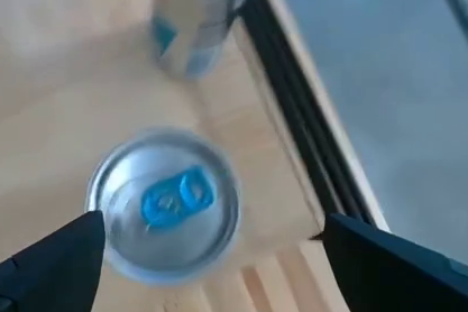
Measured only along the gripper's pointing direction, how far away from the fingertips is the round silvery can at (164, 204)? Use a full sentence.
In the gripper's forward direction, the gap from the tips to the round silvery can at (164, 204) measures 0.6 inches.
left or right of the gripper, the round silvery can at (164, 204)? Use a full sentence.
To bring the tool in line with the round silvery can at (164, 204), nudge it left.
